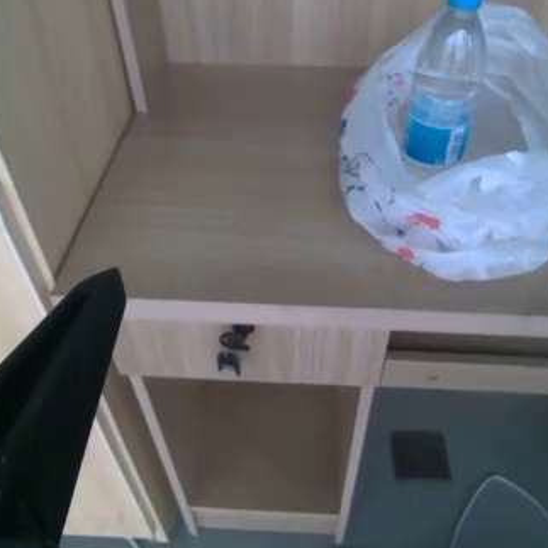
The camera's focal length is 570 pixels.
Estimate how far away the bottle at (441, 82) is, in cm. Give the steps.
Real size ~ 6.0 cm
Endpoints: (414, 77), (479, 89)
Size in pixels = sqrt((479 - 414)**2 + (89 - 77)**2) = 66 px
Depth = focal length * real size / size in pixels = 570 * 6.0 / 66 = 51.8 cm
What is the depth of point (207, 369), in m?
0.591
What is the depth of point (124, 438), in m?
0.740
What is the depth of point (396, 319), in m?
0.509
